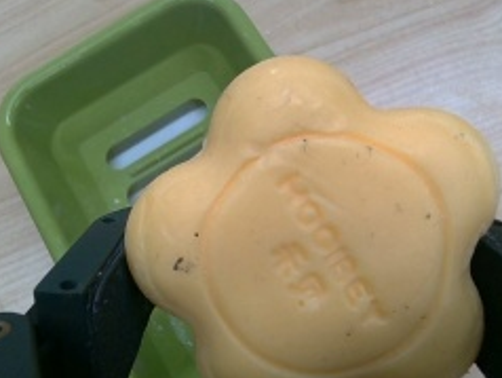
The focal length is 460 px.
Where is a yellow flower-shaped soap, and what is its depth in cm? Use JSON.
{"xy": [302, 235], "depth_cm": 6.0}
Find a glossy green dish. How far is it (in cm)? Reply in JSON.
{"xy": [119, 98], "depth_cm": 17.0}
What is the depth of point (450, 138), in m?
0.064
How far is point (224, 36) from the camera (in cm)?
15.7
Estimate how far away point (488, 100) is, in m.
0.173
